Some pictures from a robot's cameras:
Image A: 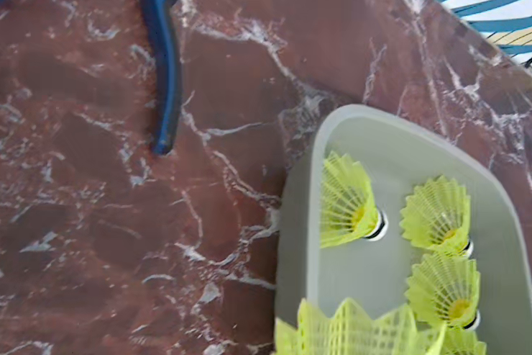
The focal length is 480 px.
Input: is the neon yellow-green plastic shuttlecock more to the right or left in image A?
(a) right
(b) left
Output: a
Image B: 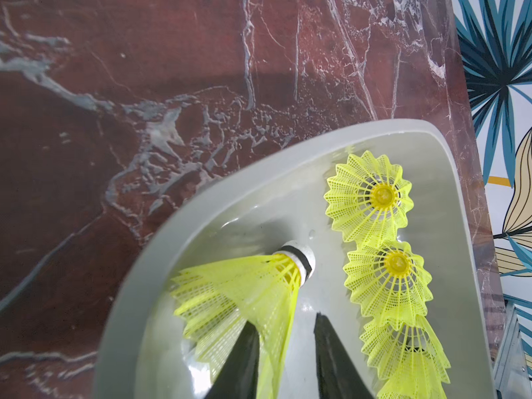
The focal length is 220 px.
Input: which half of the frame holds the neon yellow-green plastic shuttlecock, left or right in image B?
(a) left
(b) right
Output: b
